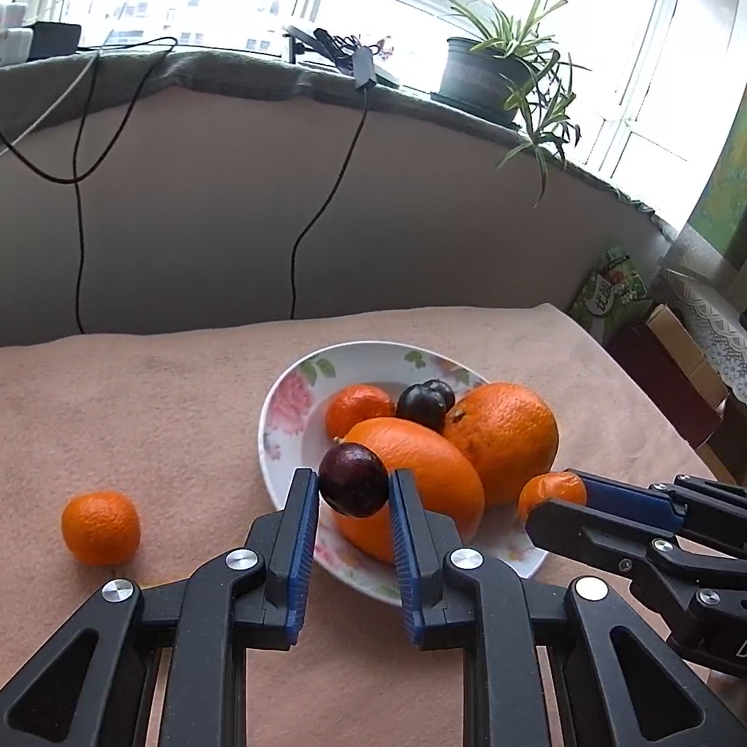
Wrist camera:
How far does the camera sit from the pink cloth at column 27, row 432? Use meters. 0.181 m
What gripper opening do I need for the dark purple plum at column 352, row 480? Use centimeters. 2.1 cm
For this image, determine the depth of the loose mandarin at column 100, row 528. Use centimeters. 13.9 cm
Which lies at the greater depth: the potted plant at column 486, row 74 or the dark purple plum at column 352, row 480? the potted plant
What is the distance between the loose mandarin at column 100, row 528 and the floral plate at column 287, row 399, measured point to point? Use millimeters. 121 mm
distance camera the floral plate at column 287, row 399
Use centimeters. 22.6 cm
